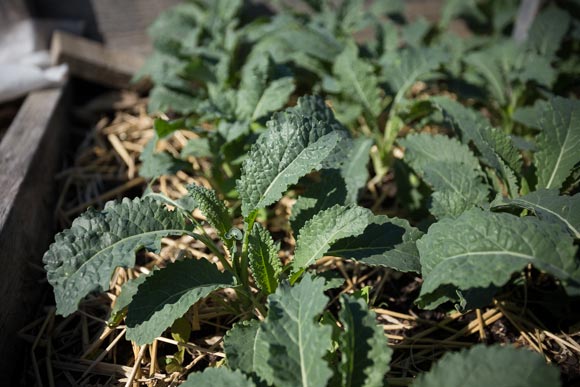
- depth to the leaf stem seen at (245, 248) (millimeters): 936
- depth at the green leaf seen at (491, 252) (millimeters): 817
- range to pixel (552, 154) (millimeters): 1003
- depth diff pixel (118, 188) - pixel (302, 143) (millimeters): 309
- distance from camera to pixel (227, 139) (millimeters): 1098
